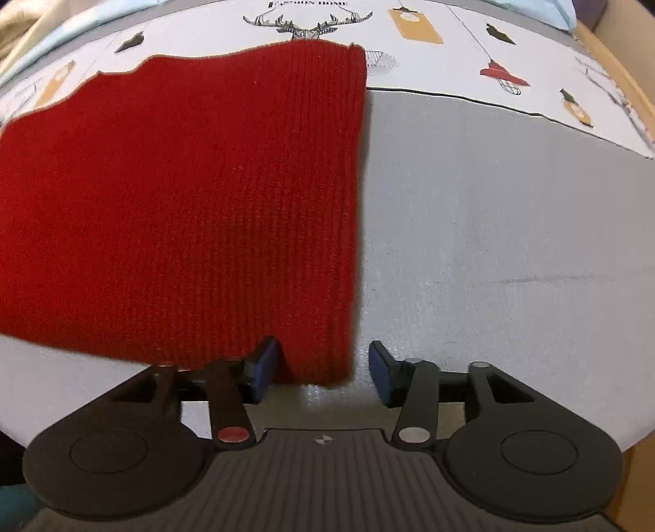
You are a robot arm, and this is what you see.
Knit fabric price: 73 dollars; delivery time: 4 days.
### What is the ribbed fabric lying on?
The ribbed fabric is lying on a grey surface and partly over a white printed cloth.

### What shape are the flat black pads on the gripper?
The flat black pads are round.

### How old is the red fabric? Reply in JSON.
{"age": null, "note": "can't tell from the photo"}

### So how far away from us is the spot at pixel (410, 188) in this picture? In meters, please. Answer in a sentence.
The estimated depth of the spot at pixel (410, 188) from the camera is 0.217 m.

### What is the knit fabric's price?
73 dollars

